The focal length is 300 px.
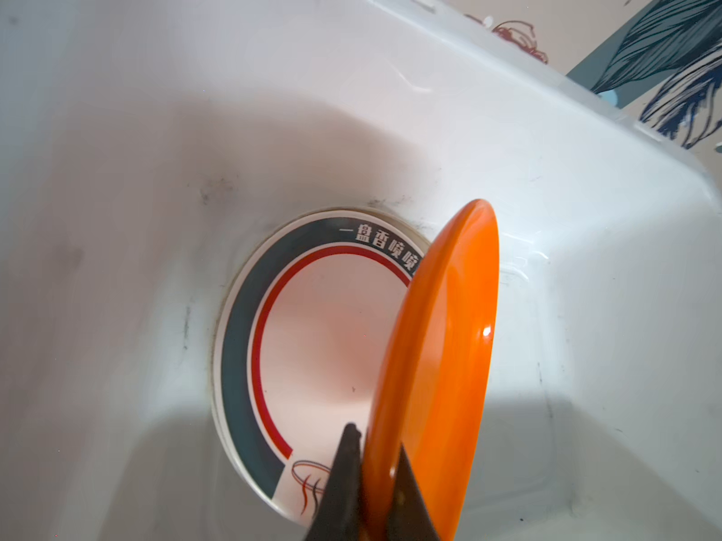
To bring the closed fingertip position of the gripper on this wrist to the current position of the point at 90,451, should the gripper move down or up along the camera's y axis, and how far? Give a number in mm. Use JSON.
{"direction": "down", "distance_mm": 42}

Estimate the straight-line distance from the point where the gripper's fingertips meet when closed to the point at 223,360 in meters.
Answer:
0.102

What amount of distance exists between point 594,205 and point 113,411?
0.389 metres

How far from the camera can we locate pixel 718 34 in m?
0.244

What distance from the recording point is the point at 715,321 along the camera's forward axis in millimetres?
232

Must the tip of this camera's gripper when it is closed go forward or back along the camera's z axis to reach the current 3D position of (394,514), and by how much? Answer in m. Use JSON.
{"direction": "back", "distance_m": 0.031}

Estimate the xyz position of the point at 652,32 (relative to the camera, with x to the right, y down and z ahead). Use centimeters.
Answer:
(24.8, -19.0, 24.8)

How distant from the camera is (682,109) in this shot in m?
0.308

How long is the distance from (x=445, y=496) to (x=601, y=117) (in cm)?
22.3

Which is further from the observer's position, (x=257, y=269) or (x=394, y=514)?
(x=257, y=269)

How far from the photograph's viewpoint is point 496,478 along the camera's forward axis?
263 millimetres

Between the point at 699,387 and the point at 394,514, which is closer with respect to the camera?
the point at 394,514

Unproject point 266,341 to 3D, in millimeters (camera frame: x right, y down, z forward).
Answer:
(-55, 38, 180)

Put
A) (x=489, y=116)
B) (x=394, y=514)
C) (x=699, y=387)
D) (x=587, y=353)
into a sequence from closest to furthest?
(x=394, y=514)
(x=489, y=116)
(x=699, y=387)
(x=587, y=353)

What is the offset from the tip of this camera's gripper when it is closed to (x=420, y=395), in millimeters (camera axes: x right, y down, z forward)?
(27, 7, 51)

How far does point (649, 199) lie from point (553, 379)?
18.2 centimetres

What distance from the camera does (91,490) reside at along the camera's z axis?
0.165m

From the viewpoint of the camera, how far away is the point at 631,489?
26.6cm

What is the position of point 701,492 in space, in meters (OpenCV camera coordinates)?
(0.259, 0.157, 0.228)

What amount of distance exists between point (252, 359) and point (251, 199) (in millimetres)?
113

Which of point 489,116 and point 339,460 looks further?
point 489,116

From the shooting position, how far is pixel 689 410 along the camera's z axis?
23.9 cm

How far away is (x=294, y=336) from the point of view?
190mm

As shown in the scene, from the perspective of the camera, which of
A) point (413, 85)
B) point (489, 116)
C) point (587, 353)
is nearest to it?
point (413, 85)

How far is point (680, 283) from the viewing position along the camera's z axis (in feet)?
0.825

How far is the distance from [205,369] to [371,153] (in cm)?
17.1

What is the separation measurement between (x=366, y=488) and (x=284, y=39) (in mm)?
162
